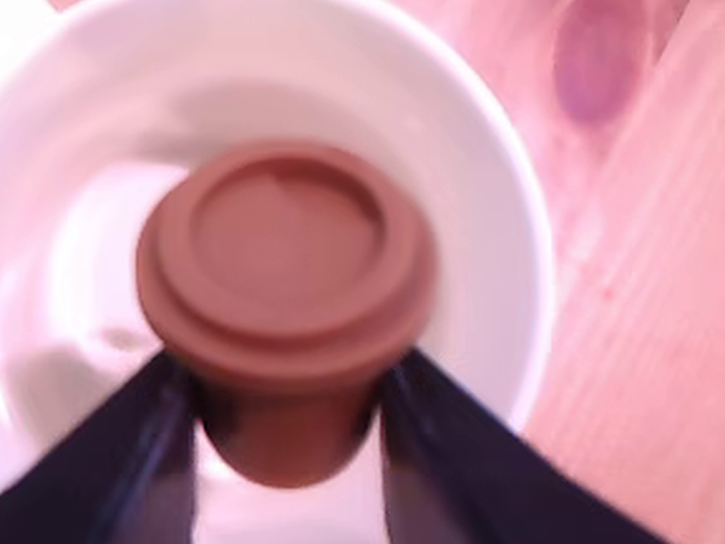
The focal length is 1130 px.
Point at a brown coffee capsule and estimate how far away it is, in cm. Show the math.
Location: (288, 260)
Edges: (224, 153), (366, 420)
Size in the image = √((366 - 224)² + (420 - 153)²) = 302 px
Real size ≈ 3.2 cm
Distance = focal length · real size / size in the image = 1130 · 3.2 / 302 = 12.0 cm
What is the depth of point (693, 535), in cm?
21.9
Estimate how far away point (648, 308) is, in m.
0.228
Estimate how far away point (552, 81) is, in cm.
23.6
